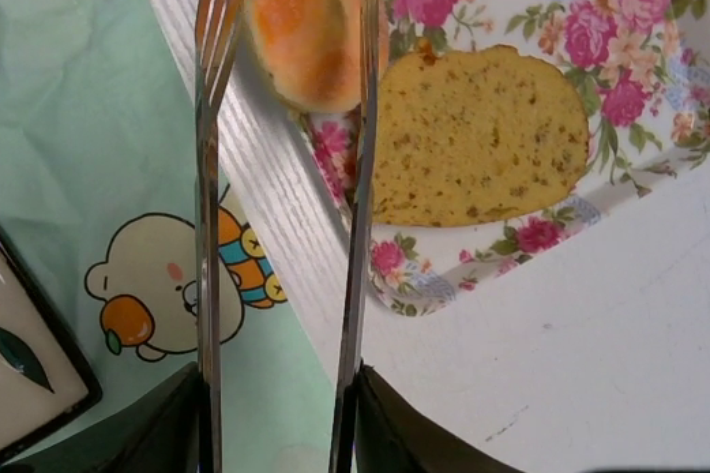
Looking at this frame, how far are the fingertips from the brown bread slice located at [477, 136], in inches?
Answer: Approx. 6.1 inches.
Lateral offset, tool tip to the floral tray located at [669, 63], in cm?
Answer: 19.6 centimetres right.
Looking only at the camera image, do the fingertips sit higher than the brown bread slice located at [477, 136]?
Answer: No.
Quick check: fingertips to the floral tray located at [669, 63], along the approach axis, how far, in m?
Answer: Approx. 0.194 metres.
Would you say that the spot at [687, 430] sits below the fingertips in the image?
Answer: Yes.
